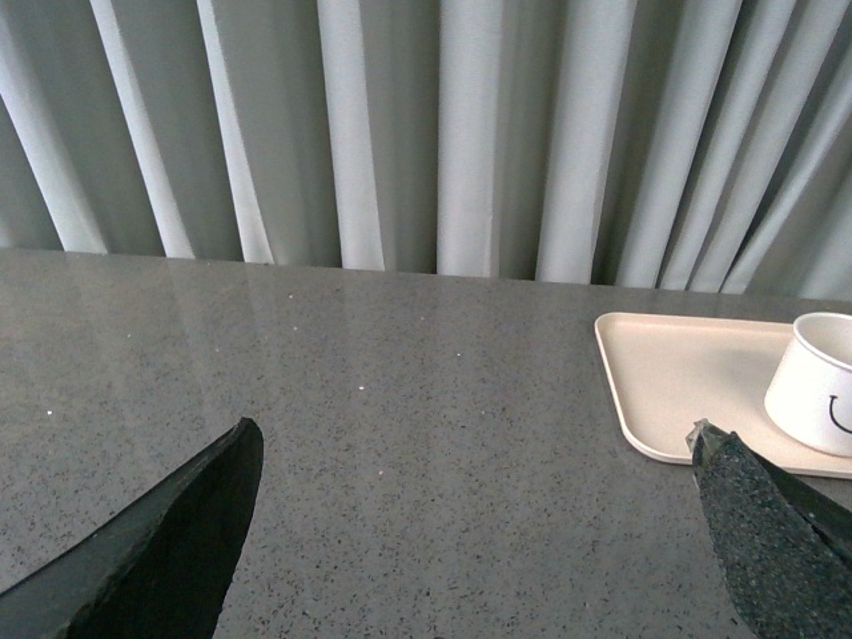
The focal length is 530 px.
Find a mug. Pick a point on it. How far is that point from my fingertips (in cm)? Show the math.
Where the fingertips would meet: pixel (471, 439), depth ≈ 10.2 cm
Mug: pixel (808, 396), depth ≈ 39.4 cm
Ahead = object depth − fingertip depth = 39.4 − 10.2 = 29.2 cm
Right of the fingertips ≈ 27.9 cm
Down from the fingertips ≈ 3.0 cm
Distance = √(ahead² + right² + down²) = √(29.2² + 27.9² + 3.0²) = 40.5 cm
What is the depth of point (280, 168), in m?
0.651
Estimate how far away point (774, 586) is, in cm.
7.8
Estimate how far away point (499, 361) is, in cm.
53.3
